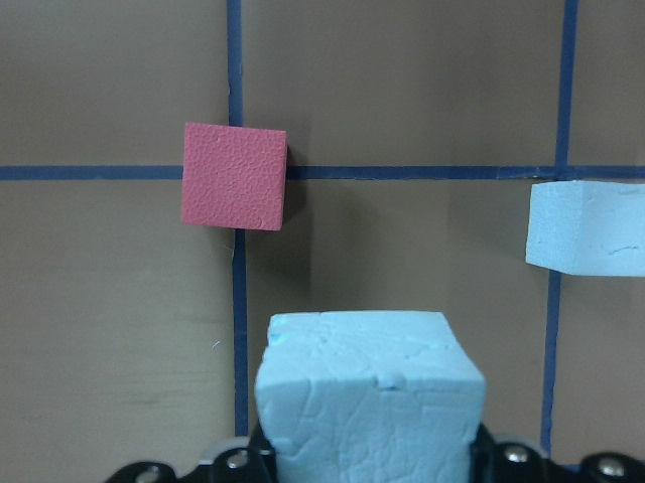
The camera's distance to the spot at (51, 26) comes out to 0.320 metres.
Measured from the camera, the spot at (105, 439) is 0.347 metres away.
The z-distance from the camera to the spot at (479, 85) is 0.347 metres.
The spot at (448, 50) sits 0.343 metres from the camera.
